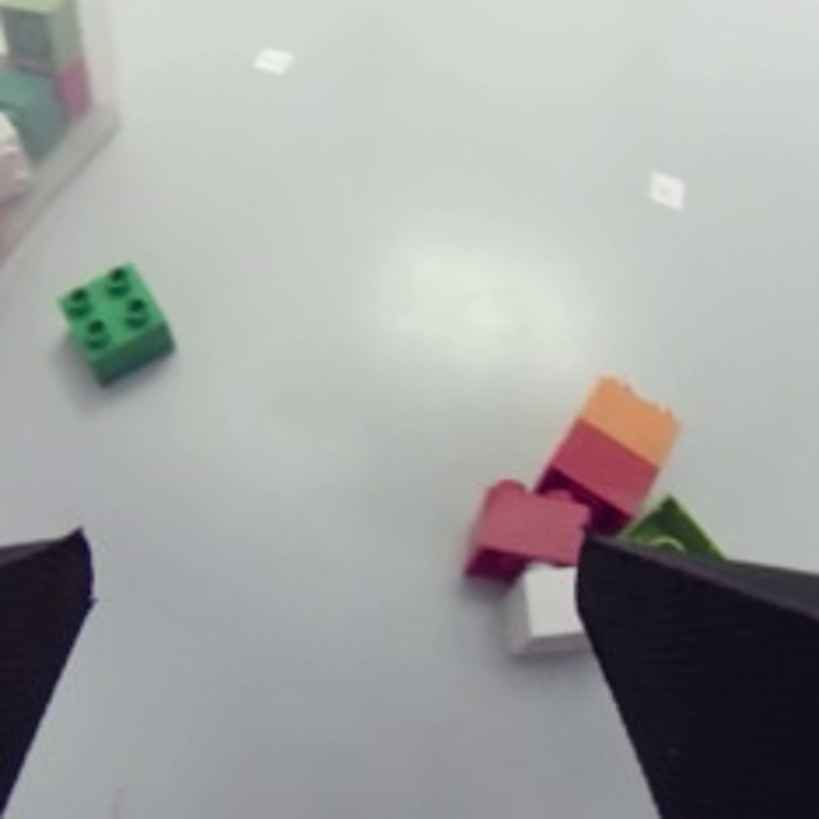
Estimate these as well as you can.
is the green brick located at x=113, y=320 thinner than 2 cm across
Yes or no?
no
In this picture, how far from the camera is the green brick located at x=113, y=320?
about 27.1 cm
